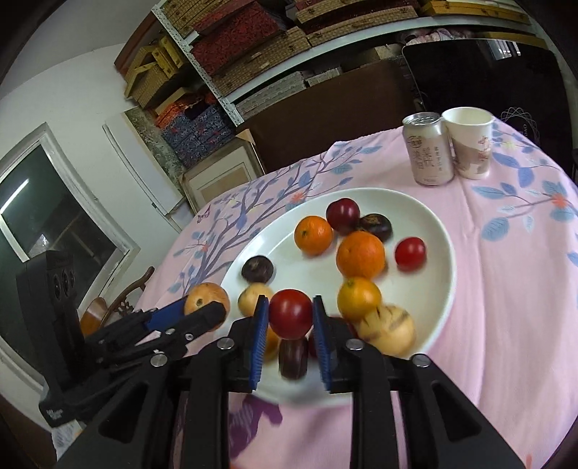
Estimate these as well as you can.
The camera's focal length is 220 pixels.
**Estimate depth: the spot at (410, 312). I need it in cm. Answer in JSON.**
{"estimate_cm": 15.8}

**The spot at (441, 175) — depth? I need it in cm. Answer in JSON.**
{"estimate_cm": 23.1}

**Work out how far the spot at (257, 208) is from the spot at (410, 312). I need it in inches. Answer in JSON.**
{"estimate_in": 14.5}

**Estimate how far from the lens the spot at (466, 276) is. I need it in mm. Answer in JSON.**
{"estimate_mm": 152}

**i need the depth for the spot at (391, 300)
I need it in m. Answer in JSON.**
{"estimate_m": 0.177}

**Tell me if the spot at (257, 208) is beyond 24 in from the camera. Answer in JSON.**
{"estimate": false}

